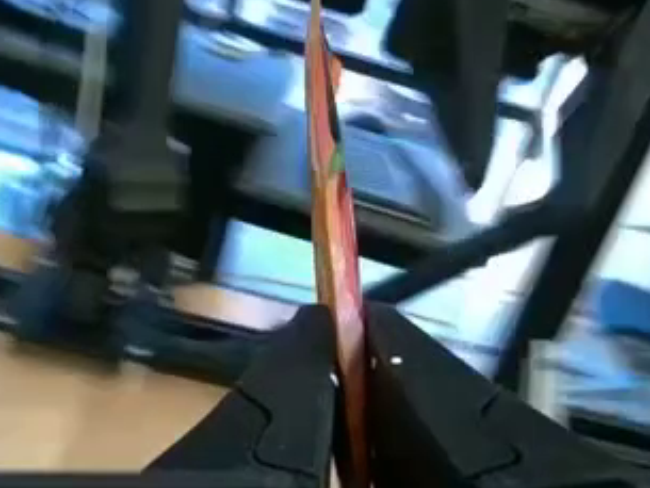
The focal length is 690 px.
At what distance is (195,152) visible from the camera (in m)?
0.908

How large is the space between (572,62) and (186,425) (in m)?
0.378

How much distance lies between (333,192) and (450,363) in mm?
34

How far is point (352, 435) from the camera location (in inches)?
3.51

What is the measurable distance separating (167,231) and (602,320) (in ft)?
7.120

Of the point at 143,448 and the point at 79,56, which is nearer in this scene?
the point at 143,448

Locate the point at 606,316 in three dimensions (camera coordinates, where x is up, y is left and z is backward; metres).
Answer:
(-0.244, -0.950, -2.409)

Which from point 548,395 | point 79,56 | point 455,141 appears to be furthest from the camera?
point 79,56

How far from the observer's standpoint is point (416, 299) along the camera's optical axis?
549 millimetres

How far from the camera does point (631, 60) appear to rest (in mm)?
238

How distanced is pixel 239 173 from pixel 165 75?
41.8 centimetres

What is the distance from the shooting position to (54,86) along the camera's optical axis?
873 millimetres

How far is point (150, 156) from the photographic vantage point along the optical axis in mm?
508

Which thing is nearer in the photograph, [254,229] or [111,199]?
[111,199]

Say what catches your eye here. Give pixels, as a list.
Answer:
- orange tea sachet (327, 169)

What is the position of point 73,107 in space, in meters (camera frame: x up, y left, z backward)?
(0.180, 0.333, -0.886)

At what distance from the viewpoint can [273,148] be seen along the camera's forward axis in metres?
0.919

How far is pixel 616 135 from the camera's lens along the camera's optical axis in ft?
0.794
